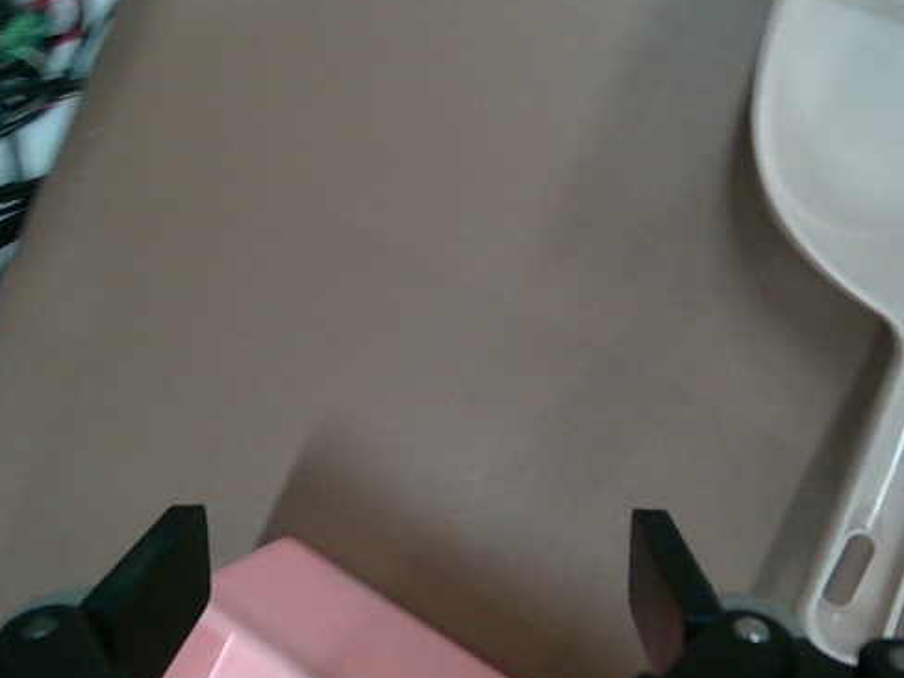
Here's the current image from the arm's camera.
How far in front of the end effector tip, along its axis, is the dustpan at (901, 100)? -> Around 176 millimeters to go.
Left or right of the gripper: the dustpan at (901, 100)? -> Going by the photo, right.
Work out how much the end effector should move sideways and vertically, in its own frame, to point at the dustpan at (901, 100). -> Go 211 millimeters right and 130 millimeters up.
